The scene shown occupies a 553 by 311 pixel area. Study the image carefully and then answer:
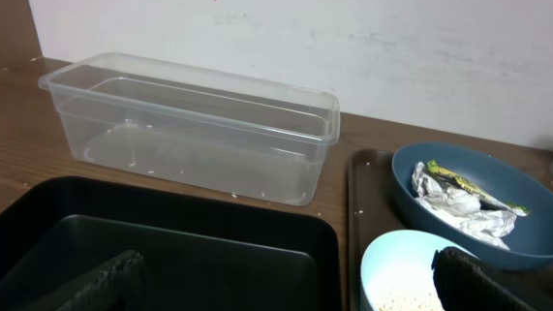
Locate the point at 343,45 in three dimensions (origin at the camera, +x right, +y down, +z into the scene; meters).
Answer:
(0.118, -0.194, 0.548)

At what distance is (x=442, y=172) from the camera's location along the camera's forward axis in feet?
1.280

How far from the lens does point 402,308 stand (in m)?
0.250

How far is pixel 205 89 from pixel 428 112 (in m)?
0.415

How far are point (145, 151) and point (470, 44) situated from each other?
532 mm

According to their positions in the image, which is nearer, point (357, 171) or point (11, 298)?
point (11, 298)

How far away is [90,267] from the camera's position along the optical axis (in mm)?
265

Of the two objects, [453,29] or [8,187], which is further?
[453,29]

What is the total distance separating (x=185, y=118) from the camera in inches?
12.23

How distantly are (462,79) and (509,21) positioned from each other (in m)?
0.109

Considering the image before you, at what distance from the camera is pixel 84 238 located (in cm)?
28.9

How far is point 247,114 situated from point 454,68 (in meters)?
0.379

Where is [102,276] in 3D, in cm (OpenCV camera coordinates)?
(-4.2, 2.9, 7.6)

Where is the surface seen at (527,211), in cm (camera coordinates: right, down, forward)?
(30.1, 6.8, 36.3)

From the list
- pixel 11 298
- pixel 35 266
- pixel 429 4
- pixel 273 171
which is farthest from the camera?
pixel 429 4

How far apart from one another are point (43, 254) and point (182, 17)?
0.441 m

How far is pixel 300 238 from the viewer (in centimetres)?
30.1

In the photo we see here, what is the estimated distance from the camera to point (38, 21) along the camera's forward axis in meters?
0.606

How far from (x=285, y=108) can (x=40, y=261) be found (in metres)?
0.303

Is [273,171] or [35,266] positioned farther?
[273,171]

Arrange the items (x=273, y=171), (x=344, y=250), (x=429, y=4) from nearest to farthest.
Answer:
1. (x=344, y=250)
2. (x=273, y=171)
3. (x=429, y=4)

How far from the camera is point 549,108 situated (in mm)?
550

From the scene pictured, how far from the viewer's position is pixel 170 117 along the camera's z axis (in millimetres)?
320
